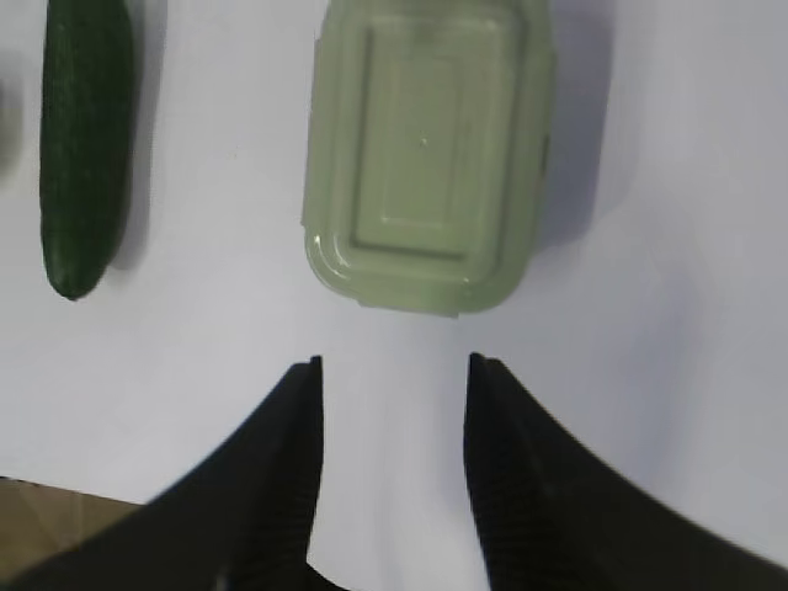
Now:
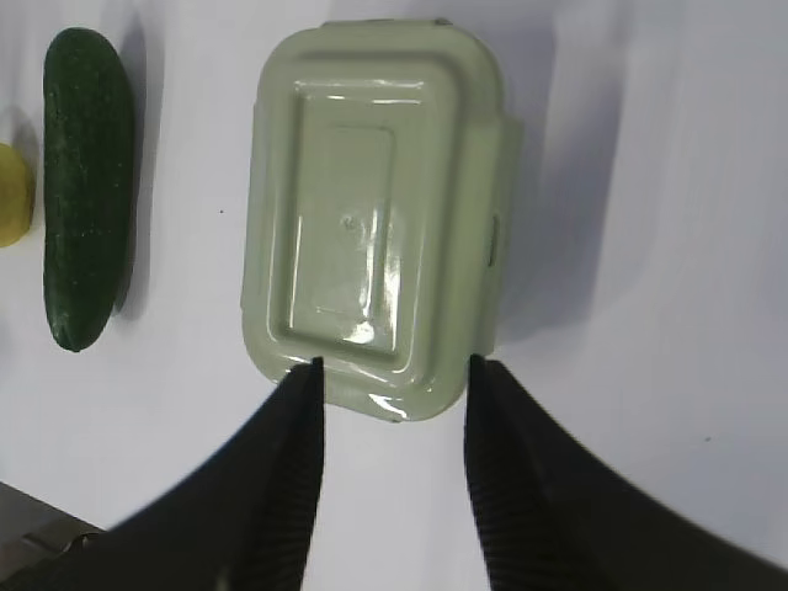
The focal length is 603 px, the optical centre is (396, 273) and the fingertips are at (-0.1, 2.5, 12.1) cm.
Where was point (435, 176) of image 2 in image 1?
[501, 99]
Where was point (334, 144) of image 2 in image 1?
[404, 74]
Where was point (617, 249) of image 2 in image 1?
[613, 168]
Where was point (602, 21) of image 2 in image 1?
out of view
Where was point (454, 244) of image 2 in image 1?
[516, 159]
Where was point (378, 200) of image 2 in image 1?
[448, 123]
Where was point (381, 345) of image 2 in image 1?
[451, 247]
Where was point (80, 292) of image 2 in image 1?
[85, 234]
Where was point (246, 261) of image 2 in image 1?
[311, 183]
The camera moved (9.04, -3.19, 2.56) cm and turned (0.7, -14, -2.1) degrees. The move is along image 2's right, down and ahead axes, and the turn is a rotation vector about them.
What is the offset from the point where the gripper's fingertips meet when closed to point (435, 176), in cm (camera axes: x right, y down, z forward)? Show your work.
Same point in image 1: (501, 99)
Lens distortion: small
Without the rotation = (501, 99) rotated by (-0.7, 14, 2.1) degrees = (669, 101)
Shift in x = 669 − 435 = 234 px
Pixels from centre = 669 − 396 = 273 px
Depth = (focal length × move right − pixels from centre × move ahead) ÷ shift = (603 × 9.04 − 273 × 2.56) ÷ 234 = (5451.12 − 698.88) ÷ 234 = 4752.24 ÷ 234 = 20.3 cm
Right of the camera = (x − centre x) × depth ÷ focal length = (435 − 396) × 20.3 ÷ 603 = 1.3 cm
Down from the camera = (y − centre y) × depth ÷ focal length = (176 − 273) × 20.3 ÷ 603 = -3.3 cm
From the fingertips = (right, down, depth) − fingertips = (1.3, -3.3, 20.3) − (-0.1, 2.5, 12.1) = (1.4, -5.8, 8.2) cm
Between the fingers? no
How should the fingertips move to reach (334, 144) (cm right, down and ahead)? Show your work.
Same point in image 1: (404, 74)
Lens distortion: small
Without the rotation = (404, 74) rotated by (-0.7, 14, 2.1) degrees = (562, 78)
Shift in x = 562 − 334 = 228 px
Pixels from centre = 562 − 396 = 166 px
Depth = (focal length × move right − pixels from centre × move ahead) ÷ shift = (603 × 9.04 − 166 × 2.56) ÷ 228 = (5451.12 − 424.96) ÷ 228 = 5026.16 ÷ 228 = 22.0 cm
Right of the camera = (x − centre x) × depth ÷ focal length = (334 − 396) × 22.0 ÷ 603 = -2.3 cm
Down from the camera = (y − centre y) × depth ÷ focal length = (144 − 273) × 22.0 ÷ 603 = -4.7 cm
From the fingertips = (right, down, depth) − fingertips = (-2.3, -4.7, 22.0) − (-0.1, 2.5, 12.1) = (-2.2, -7.2, 9.9) cm
Between the fingers? no
